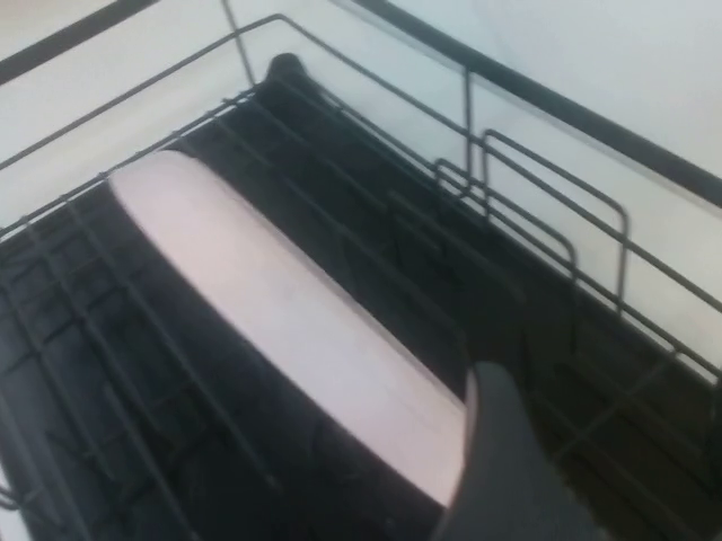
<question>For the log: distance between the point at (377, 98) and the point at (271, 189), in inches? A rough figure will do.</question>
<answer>4 in</answer>
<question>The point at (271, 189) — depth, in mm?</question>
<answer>440 mm</answer>
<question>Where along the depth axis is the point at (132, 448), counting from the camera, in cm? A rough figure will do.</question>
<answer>35 cm</answer>
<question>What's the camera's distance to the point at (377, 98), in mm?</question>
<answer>484 mm</answer>
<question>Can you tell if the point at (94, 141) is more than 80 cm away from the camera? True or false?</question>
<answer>false</answer>
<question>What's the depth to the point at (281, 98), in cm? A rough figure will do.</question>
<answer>49 cm</answer>
